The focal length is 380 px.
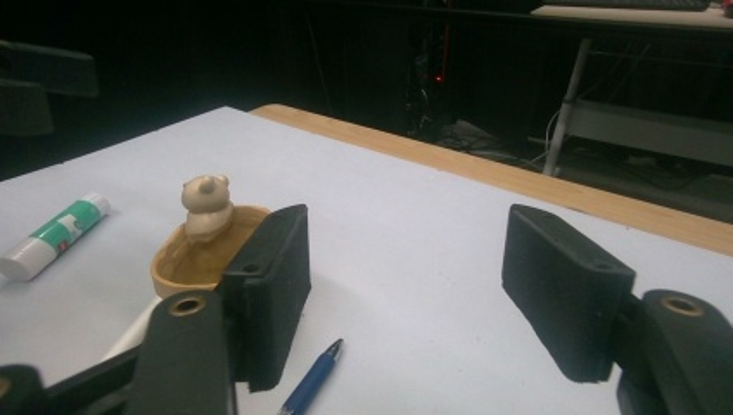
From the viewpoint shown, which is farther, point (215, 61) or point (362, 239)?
point (215, 61)

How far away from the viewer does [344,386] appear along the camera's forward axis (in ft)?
0.736

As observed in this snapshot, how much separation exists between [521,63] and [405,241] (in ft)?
5.183

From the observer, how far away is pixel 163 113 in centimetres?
113.2

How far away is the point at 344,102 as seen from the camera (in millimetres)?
1521

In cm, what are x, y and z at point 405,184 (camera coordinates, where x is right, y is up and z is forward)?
(4.3, 2.6, 42.1)

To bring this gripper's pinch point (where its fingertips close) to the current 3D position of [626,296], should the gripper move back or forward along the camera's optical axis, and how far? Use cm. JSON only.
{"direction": "back", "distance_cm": 5.3}

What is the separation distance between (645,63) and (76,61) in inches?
77.52

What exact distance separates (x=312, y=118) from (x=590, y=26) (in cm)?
75.5

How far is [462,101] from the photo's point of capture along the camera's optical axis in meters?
2.026

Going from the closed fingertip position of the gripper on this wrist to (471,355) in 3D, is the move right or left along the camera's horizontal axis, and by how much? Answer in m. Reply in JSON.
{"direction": "right", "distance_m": 0.058}

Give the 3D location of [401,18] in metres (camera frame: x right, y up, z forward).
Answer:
(0.107, 0.582, 1.151)

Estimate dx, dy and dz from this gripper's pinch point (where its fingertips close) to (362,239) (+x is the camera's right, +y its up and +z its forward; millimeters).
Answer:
(-13, -23, 228)

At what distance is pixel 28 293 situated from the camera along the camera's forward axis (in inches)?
11.30

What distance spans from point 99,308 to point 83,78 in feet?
0.531

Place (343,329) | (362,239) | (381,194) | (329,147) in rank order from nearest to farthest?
(343,329) < (362,239) < (381,194) < (329,147)

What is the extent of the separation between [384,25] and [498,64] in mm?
646

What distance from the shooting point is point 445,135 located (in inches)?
84.76

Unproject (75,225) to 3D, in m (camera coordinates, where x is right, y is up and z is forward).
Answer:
(-0.259, -0.016, 0.331)

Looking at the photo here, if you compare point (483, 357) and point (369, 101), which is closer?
point (483, 357)

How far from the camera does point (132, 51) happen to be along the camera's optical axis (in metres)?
1.003

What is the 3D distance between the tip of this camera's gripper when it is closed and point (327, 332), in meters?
0.168

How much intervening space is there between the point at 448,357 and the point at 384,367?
0.042 metres

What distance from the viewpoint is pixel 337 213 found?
0.375 metres

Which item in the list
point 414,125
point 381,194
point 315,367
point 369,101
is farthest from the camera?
point 414,125

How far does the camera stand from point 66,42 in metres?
0.866
